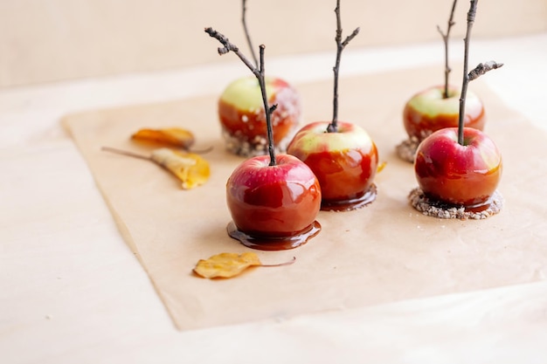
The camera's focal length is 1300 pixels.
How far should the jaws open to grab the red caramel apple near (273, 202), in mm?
Approximately 70 mm.
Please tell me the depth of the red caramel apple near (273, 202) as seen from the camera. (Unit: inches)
I'd estimate 38.5 in.
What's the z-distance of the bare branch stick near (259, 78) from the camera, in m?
That's 0.963 m.
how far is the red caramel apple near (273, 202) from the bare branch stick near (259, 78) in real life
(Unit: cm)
9.4 cm
